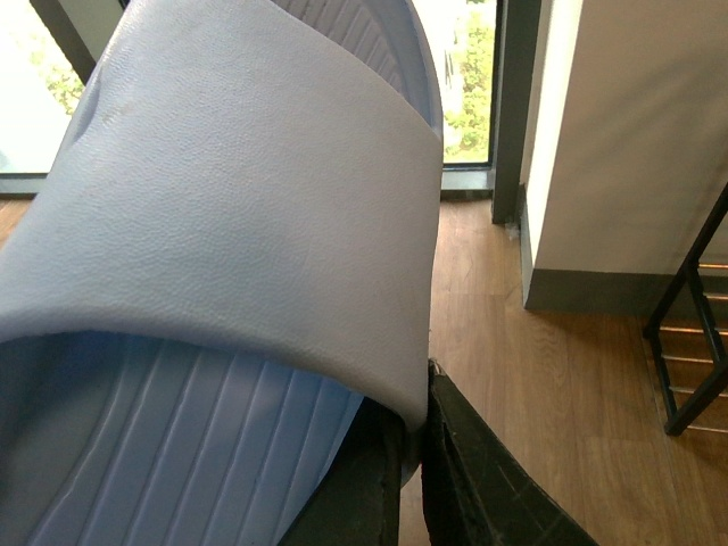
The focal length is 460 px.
Of point [565, 94] and point [189, 74], which sits deeper in the scene? Return JSON. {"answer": "point [565, 94]"}
Is it point [209, 31] or point [393, 63] that's closer to the camera? Return JSON. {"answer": "point [209, 31]"}
At what distance from the camera does point [281, 261] appear? I need it in millimeters. Return JSON. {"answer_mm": 66}
How far away from the viewer does point [328, 214] sit? I need it in millimeters. Return JSON. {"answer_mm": 74}
